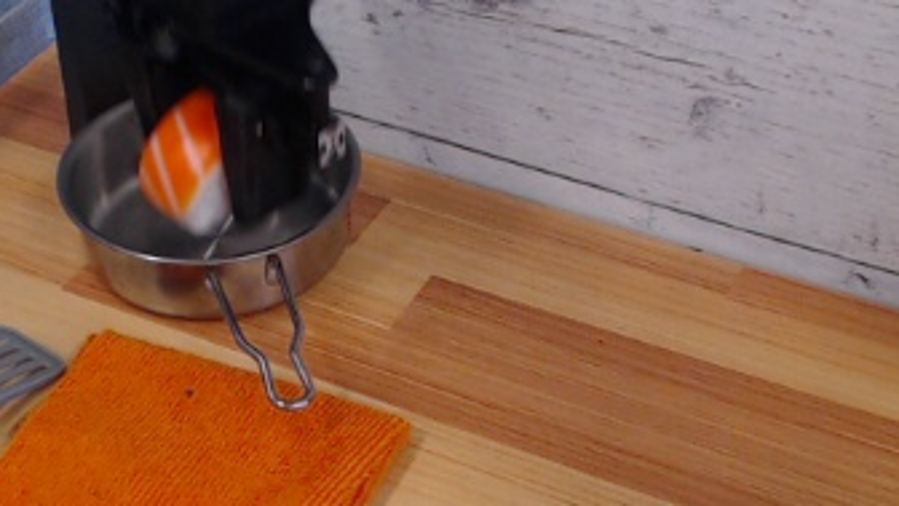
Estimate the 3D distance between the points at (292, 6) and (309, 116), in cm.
3.7
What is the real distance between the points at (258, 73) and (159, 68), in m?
0.042
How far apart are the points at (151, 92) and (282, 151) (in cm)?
5.1
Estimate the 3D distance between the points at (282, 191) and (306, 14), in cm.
5.9
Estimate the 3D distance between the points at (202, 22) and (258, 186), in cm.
5.1
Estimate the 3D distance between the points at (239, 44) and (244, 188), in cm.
4.7
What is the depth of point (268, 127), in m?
0.476
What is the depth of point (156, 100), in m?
0.508
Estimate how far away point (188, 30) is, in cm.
46.9
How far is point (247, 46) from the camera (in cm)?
46.4
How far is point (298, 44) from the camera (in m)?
0.465
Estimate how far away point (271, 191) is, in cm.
50.7
